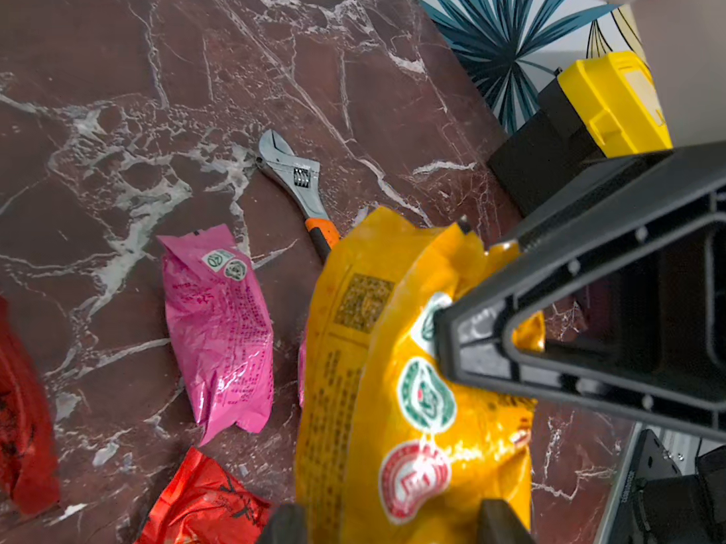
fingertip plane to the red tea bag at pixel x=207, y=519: 9.1 centimetres
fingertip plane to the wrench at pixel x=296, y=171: 31.2 centimetres
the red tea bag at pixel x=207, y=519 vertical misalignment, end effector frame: down: 12.9 centimetres
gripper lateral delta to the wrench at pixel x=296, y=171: left: 8.0 centimetres
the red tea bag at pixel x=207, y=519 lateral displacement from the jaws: left: 9.6 centimetres
